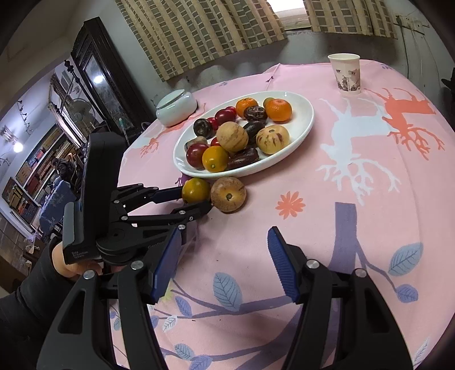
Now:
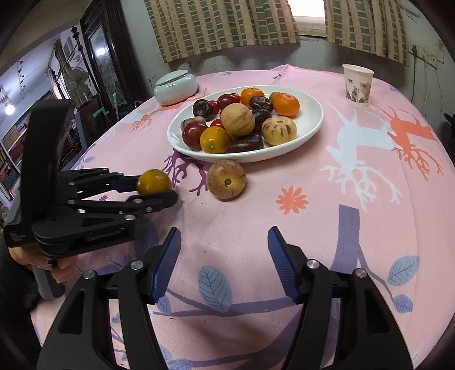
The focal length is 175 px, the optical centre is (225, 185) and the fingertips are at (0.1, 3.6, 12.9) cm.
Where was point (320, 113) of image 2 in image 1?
[311, 113]
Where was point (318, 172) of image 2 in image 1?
[314, 173]
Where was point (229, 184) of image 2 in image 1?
[231, 198]
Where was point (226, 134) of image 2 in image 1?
[224, 152]
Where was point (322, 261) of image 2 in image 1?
[321, 259]
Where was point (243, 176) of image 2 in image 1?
[242, 188]
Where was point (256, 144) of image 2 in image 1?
[252, 157]
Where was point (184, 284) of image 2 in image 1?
[201, 290]
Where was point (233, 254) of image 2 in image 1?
[240, 261]
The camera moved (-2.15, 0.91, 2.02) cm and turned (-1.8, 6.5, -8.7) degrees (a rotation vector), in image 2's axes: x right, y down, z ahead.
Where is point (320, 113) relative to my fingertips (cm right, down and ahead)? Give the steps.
Match in image 1: (311, 113)
Lens distortion: too large to triangulate
Estimated depth ≈ 20.9 cm
Right of the camera ≈ 13.7 cm
Down from the camera ≈ -10.3 cm
Offset = (right, down, depth) − fingertips = (13.7, -10.3, 20.9) − (0.1, 3.6, 12.9) = (13.6, -13.9, 8.0) cm
Between the fingers? no
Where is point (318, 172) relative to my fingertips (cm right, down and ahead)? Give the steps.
Match in image 1: (314, 173)
Lens distortion: too large to triangulate
Estimated depth ≈ 18.2 cm
Right of the camera ≈ 10.8 cm
Down from the camera ≈ -1.5 cm
Offset = (right, down, depth) − fingertips = (10.8, -1.5, 18.2) − (0.1, 3.6, 12.9) = (10.7, -5.1, 5.3) cm
Between the fingers? no
